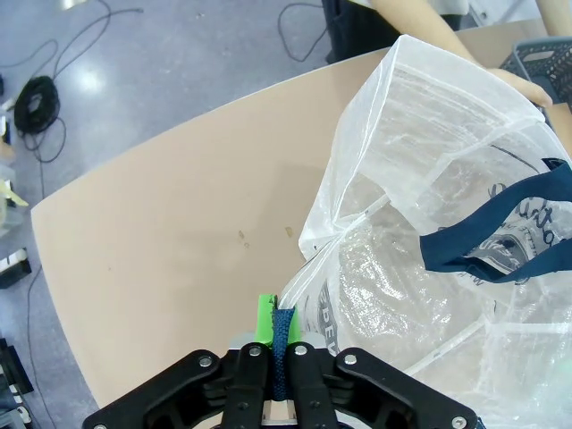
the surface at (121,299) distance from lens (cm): 39
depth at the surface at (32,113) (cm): 141
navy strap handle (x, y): (282,340)
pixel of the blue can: not visible
